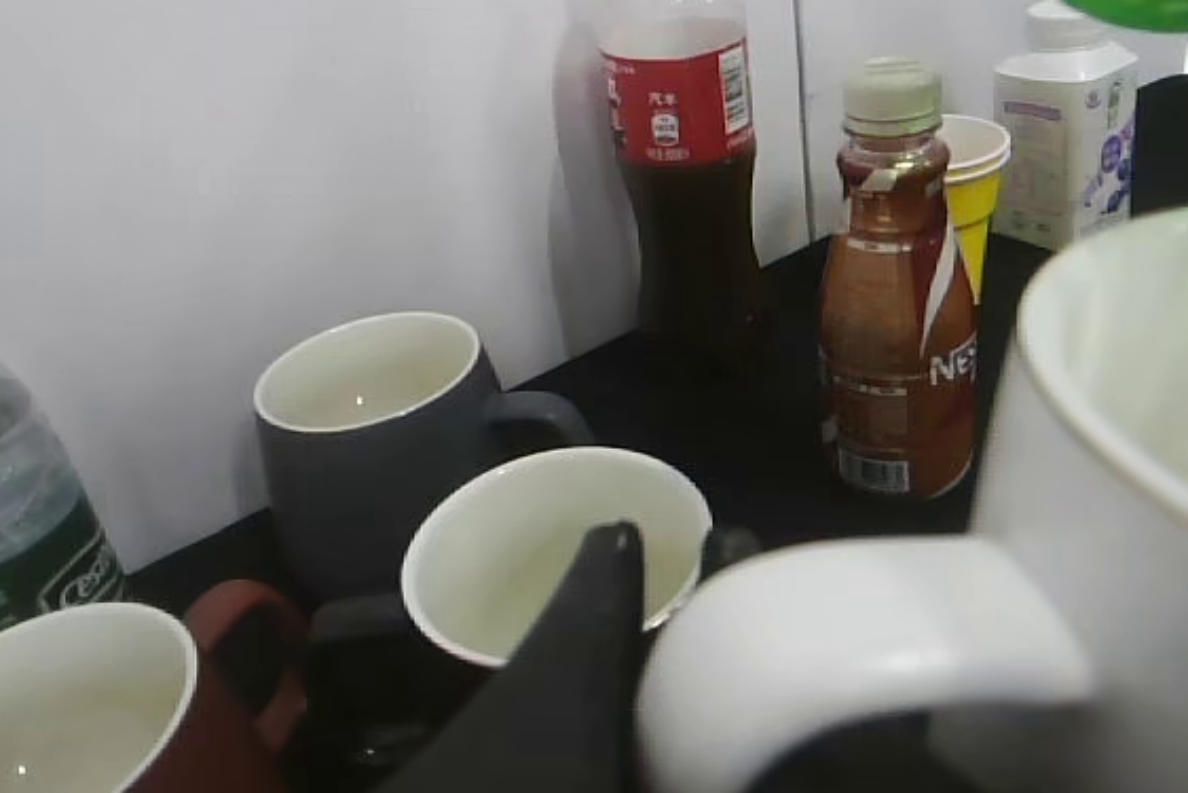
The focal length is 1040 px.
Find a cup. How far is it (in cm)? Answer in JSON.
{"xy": [425, 421], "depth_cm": 33.5}
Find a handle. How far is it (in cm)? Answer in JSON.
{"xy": [229, 601], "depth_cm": 28.2}
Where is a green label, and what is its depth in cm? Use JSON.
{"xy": [68, 569], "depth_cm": 31.1}
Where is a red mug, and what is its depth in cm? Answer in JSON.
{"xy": [117, 755], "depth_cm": 26.6}
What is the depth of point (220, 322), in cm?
40.1
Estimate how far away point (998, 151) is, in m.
0.472
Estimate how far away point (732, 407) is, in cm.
44.9
